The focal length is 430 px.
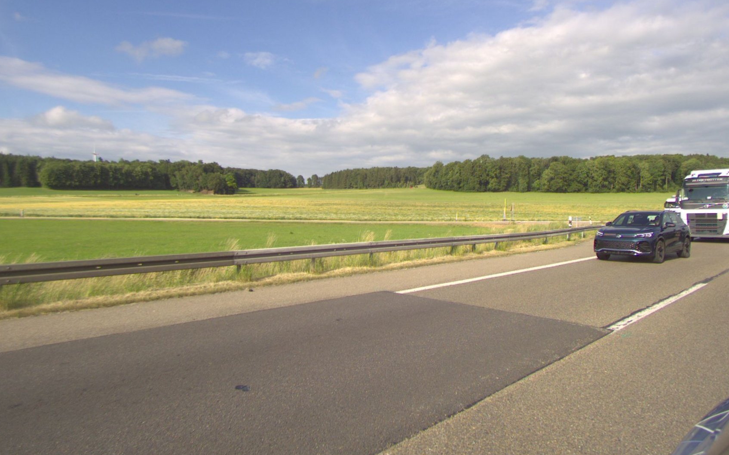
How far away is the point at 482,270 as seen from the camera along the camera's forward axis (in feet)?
37.7

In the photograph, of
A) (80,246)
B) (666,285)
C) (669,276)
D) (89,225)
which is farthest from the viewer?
(89,225)

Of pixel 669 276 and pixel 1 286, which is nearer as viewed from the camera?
pixel 1 286

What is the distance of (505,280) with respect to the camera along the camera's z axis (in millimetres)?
9800

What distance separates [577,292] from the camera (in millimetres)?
8112

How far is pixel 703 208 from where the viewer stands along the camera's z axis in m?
22.5

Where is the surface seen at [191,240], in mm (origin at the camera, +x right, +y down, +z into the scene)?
(-15488, 1129, 38313)

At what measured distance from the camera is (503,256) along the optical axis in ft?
50.3

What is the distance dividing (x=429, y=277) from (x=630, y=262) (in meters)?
7.40

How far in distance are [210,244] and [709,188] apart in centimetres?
3404

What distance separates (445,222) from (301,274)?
53.9 m

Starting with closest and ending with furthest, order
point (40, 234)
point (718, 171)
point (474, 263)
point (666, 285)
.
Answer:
point (666, 285) < point (474, 263) < point (718, 171) < point (40, 234)

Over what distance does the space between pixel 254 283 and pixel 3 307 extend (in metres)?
4.07

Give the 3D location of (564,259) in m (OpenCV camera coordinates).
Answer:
(6.61, 1.02, 14.09)

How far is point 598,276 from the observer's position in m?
10.1

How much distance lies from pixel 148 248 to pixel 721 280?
32841 millimetres

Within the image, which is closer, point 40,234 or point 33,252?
point 33,252

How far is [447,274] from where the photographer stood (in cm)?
1070

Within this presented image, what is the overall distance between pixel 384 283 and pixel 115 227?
194 feet

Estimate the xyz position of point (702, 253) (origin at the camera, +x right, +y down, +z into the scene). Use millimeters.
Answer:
(12601, 907, 15874)

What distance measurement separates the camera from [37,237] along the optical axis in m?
41.5

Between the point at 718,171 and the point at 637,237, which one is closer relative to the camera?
the point at 637,237

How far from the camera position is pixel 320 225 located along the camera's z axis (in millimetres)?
62324
